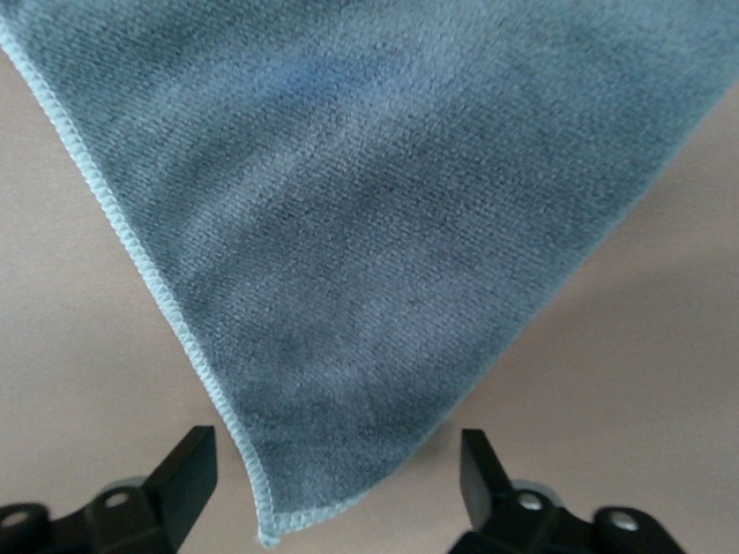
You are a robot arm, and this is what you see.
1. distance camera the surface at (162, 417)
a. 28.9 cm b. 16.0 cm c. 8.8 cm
b. 16.0 cm
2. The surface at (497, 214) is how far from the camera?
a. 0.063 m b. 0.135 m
b. 0.135 m
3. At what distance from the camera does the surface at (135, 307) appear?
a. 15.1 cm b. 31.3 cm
a. 15.1 cm
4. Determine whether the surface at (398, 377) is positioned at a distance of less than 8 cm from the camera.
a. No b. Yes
a. No
